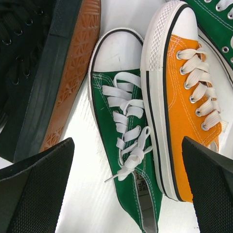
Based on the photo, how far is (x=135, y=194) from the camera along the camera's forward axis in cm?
23.6

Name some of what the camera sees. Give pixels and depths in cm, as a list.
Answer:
- green shoe (125,131): 22.0 cm
- black shoe (19,57): 22.7 cm
- orange shoe (184,91): 20.7 cm

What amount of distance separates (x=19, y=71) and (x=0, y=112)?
64 millimetres

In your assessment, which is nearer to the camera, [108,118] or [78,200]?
[108,118]

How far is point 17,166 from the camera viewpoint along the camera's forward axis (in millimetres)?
93

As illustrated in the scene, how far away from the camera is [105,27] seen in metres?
0.265

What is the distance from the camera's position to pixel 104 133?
25.0 cm

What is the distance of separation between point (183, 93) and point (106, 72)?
9.4 cm

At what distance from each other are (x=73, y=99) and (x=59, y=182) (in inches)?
5.87

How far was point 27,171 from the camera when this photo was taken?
86mm

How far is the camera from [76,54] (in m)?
0.199

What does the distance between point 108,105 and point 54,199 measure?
146mm

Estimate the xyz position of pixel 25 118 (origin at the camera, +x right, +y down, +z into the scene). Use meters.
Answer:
(-0.096, 0.002, 0.206)

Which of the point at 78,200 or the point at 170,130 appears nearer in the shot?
the point at 170,130

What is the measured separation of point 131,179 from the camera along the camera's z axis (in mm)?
237

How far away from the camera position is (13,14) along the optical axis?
0.701ft

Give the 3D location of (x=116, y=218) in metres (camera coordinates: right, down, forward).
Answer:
(0.000, 0.161, 0.297)

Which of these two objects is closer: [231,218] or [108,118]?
[231,218]
